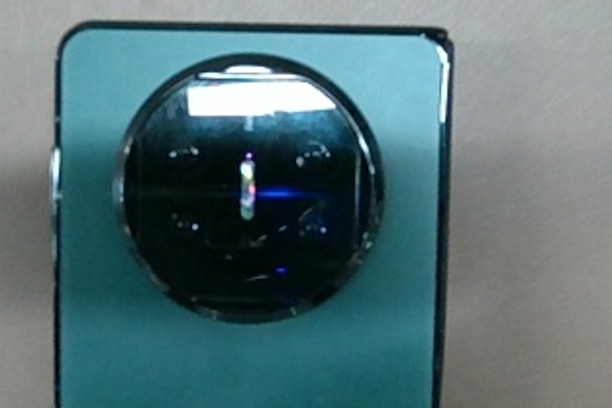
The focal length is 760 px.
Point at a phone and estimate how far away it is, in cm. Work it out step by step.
Position in the image: (252, 173)
Edges: (58, 337), (440, 344)
Apparent span = √((440 − 58)² + (344 − 337)²) = 382 px
Real span ≈ 6.5 cm
Distance = focal length × real span / apparent span = 760 × 6.5 / 382 = 12.9 cm
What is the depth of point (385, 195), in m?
0.123
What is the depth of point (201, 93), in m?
0.118
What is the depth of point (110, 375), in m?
0.131
